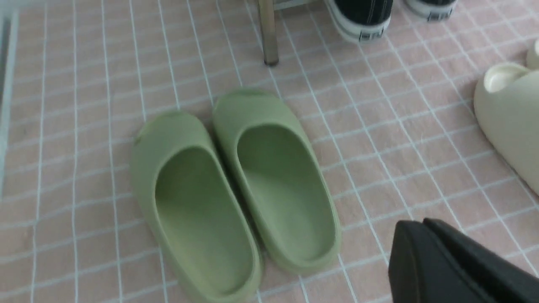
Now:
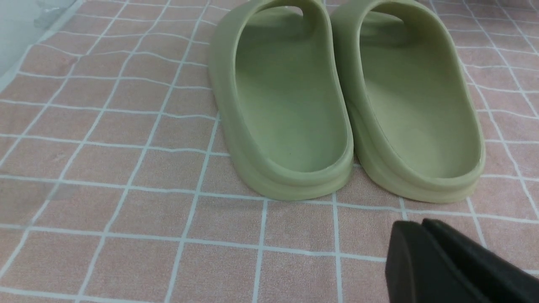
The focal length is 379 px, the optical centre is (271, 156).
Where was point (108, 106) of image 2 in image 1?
[78, 269]
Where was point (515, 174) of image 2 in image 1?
[365, 218]
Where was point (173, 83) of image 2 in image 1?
[116, 225]
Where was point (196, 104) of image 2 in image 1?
[140, 240]
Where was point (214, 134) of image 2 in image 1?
[162, 264]
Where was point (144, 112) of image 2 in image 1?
[106, 264]
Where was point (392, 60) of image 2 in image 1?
[269, 147]
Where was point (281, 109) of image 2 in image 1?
[202, 231]
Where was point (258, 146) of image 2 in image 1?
[196, 287]
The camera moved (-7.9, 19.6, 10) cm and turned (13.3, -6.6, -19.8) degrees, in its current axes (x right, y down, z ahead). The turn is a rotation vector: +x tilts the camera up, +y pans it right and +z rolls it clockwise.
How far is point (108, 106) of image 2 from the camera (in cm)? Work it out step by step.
Same point in image 1: (78, 269)
Lens distortion: small
Without the rotation = (78, 269) rotated by (-13.3, 6.6, 19.8) degrees = (75, 292)
Parallax in y = 292 − 106 = 186 px
Pixels from centre = 292 − 156 = 136 px
Depth = (focal length × move down − pixels from centre × move ahead) / parallax = (379 × 19.6 − 136 × 10) / 186 = (7428.4 − 1360) / 186 = 6068.4 / 186 = 32.6 cm
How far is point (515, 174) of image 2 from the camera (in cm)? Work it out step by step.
Same point in image 1: (365, 218)
Lens distortion: small
Without the rotation = (365, 218) rotated by (-13.3, 6.6, 19.8) degrees = (376, 357)
Parallax in y = 357 − 174 = 183 px
Pixels from centre = 357 − 156 = 201 px
Depth = (focal length × move down − pixels from centre × move ahead) / parallax = (379 × 19.6 − 201 × 10) / 183 = (7428.4 − 2010) / 183 = 5418.4 / 183 = 29.6 cm
